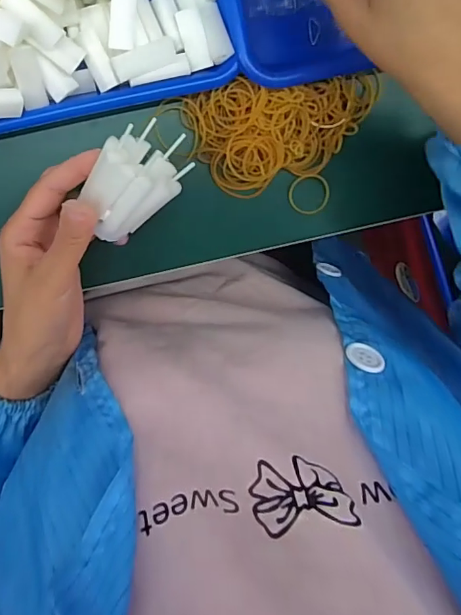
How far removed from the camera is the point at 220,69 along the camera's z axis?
302mm

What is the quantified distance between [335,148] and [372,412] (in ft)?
0.624

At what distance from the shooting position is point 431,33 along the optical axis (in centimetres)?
24.0

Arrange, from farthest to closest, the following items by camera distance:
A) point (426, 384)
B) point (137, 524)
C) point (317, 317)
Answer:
point (317, 317) → point (426, 384) → point (137, 524)

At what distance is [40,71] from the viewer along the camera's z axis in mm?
267

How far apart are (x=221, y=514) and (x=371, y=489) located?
69 millimetres

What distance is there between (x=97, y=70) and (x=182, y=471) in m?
0.247

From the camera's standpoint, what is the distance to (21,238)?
0.266m

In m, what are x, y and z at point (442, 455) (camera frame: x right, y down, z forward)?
(0.089, 0.055, 0.266)

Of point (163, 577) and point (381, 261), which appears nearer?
point (163, 577)

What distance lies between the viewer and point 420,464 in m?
0.265

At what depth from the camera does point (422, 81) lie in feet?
0.848

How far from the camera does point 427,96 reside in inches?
10.41

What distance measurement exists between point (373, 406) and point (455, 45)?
196mm

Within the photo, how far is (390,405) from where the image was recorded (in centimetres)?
28.3

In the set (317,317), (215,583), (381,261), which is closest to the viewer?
(215,583)

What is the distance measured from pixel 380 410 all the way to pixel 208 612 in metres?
0.123

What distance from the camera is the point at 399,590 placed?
0.757ft

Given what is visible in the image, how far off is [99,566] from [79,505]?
1.09 inches

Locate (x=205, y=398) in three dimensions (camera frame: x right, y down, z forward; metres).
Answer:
(-0.019, 0.041, 0.284)

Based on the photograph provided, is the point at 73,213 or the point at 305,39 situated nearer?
the point at 73,213

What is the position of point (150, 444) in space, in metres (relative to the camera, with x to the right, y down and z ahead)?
(-0.045, 0.061, 0.263)
